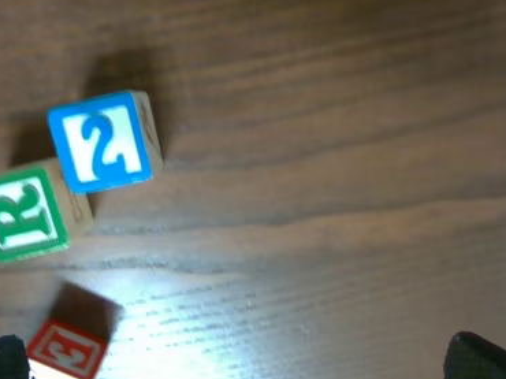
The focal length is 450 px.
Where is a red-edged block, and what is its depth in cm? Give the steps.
Pixel: (64, 349)
Opposite edges: (35, 335), (99, 363)
Size in the image = sqrt((99 - 35)^2 + (363 - 335)^2) = 70 px
Physical size ≈ 2.8 cm
Distance from the camera = focal length * physical size / size in the image = 450 * 2.8 / 70 = 18.0 cm
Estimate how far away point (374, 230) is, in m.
0.187
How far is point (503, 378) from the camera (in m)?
0.073
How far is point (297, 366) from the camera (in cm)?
20.2
